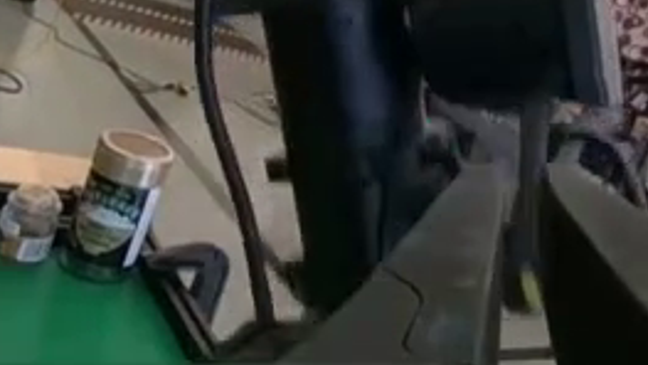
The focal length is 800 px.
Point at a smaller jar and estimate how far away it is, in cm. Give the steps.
Location: (28, 218)
Opposite edges: (15, 262), (41, 185)
Span in the image = sqrt((41 - 15)^2 + (262 - 185)^2) = 81 px
Real span: about 6.0 cm
Distance from the camera = focal length * real span / span in the image = 800 * 6.0 / 81 = 59.3 cm
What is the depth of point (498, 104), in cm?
29.0
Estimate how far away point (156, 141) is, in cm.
66.2
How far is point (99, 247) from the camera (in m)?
0.63
